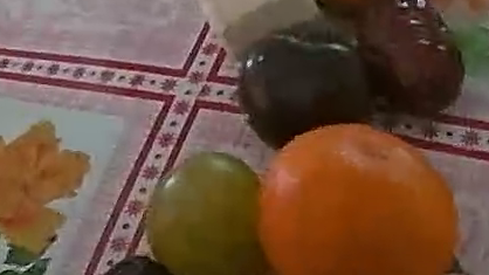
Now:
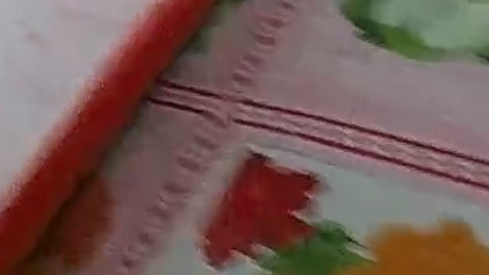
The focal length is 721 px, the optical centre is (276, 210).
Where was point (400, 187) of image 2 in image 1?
[1, 101]
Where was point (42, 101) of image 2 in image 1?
out of view
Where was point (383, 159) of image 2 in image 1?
out of view
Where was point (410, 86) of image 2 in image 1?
out of view
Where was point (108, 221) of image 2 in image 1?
out of view
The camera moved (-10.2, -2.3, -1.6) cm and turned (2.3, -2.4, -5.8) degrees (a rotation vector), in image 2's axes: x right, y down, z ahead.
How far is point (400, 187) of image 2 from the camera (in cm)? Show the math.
In image 1: (1, 101)
Lens distortion: too large to triangulate
Depth ≈ 20.9 cm
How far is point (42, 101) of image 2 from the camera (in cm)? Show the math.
In image 1: out of view, so can't triangulate
Depth ≈ 25.3 cm
